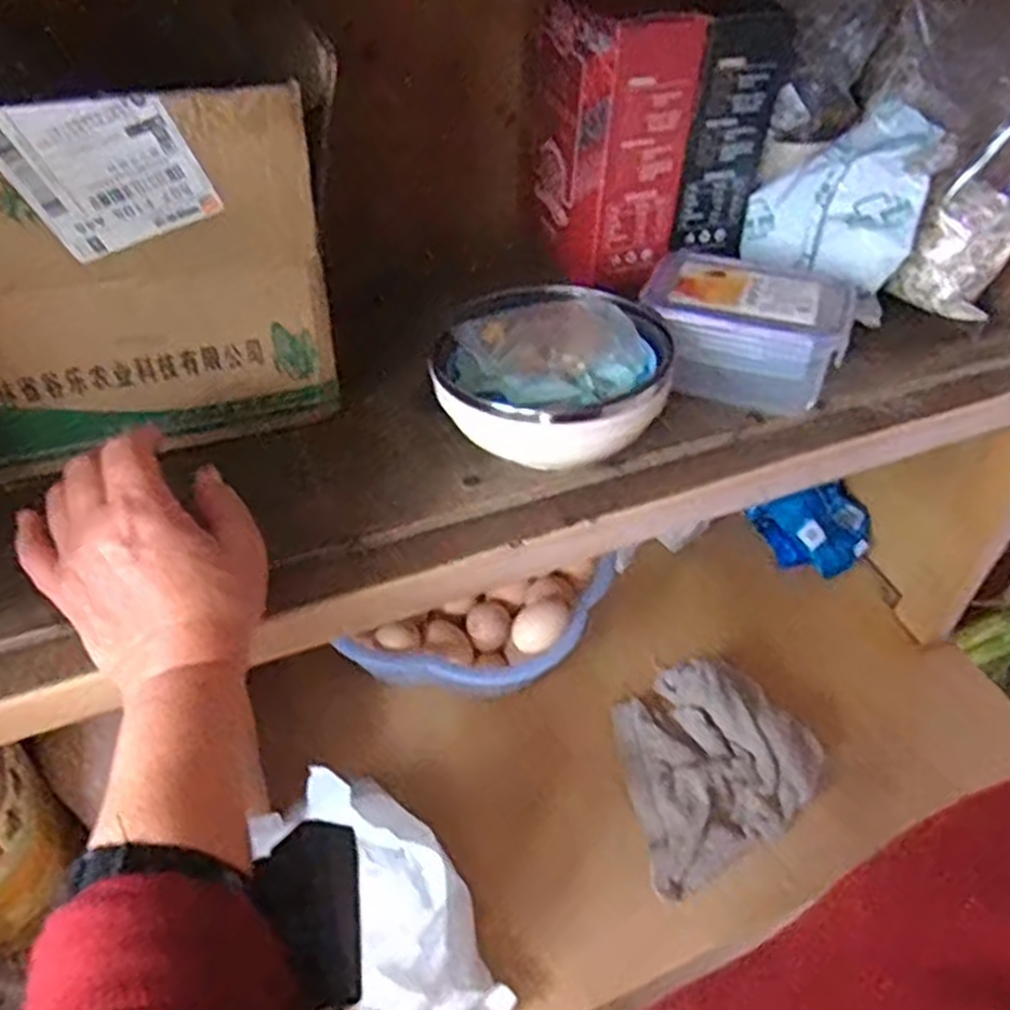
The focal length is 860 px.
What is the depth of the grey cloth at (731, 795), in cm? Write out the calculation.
Edge pixels: (650, 869), (825, 755)
Real size ≈ 17.4 cm
Size in pixels = √((825 − 650)² + (869 − 755)²) = 209 px
Depth = focal length × real size / size in pixels = 860 × 17.4 / 209 = 71.6 cm
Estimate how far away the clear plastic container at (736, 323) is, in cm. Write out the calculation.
Edge pixels: (639, 300), (849, 339)
Real size ≈ 14.2 cm
Size in pixels = √((849 − 639)² + (339 − 300)²) = 214 px
Depth = focal length × real size / size in pixels = 860 × 14.2 / 214 = 57.1 cm
